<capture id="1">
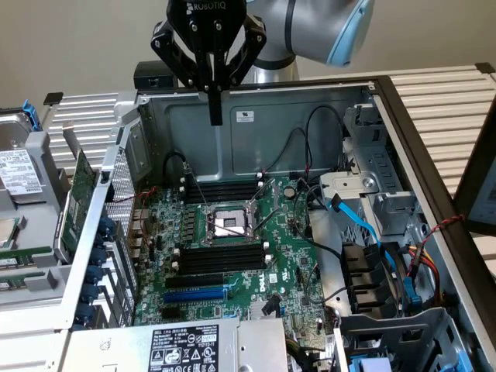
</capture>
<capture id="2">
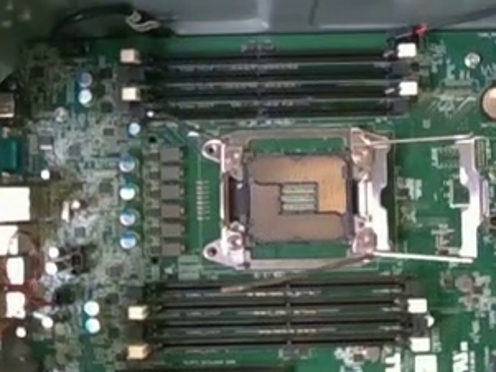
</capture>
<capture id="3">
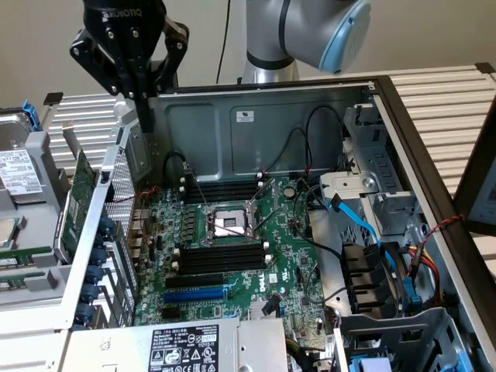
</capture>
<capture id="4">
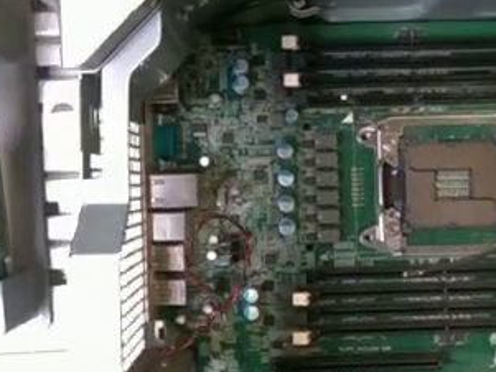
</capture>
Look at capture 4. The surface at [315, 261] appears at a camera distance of 35.8 centimeters.
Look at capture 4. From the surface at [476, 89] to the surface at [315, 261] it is 13.0 centimeters.
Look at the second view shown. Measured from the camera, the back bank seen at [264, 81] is 35.6 centimeters away.
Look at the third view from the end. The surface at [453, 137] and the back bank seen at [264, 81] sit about 10.9 centimeters from each other.
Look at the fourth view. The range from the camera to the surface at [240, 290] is 35.9 centimeters.
